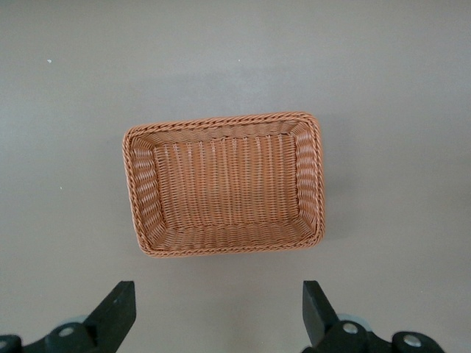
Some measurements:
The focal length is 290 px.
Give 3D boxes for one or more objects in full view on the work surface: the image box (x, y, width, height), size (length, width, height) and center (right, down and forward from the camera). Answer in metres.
brown wicker basket: [123, 112, 202, 145]; [0.339, 0.244, 0.058]; [-0.018, 0.016, 0.531] m

